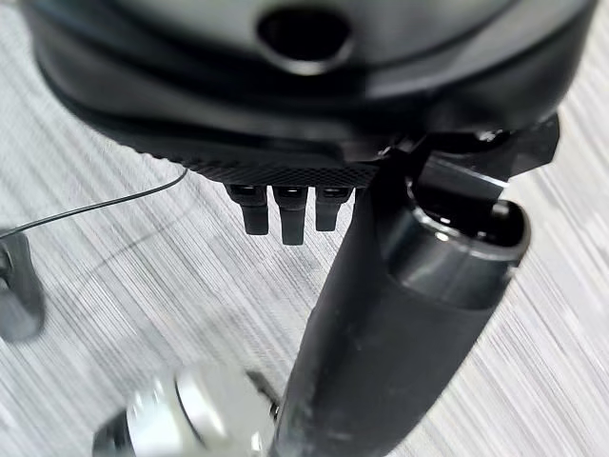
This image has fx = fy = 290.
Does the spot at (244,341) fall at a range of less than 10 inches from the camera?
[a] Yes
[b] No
[b]

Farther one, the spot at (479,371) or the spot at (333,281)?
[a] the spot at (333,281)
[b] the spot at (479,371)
[b]

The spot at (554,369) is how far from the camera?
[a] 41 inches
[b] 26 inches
[b]

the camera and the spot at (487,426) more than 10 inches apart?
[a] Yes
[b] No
[a]

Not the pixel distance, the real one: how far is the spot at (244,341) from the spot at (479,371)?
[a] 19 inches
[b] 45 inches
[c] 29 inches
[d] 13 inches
[a]

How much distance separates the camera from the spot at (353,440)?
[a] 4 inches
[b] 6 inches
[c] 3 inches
[c]

